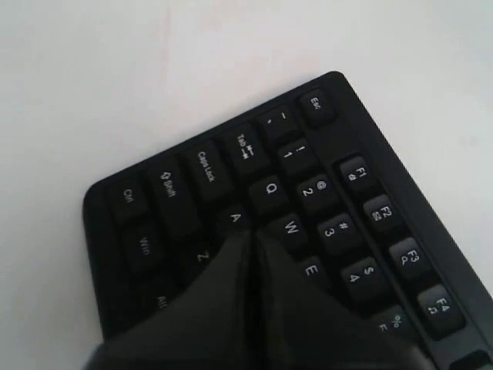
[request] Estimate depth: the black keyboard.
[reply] about 16.6 centimeters
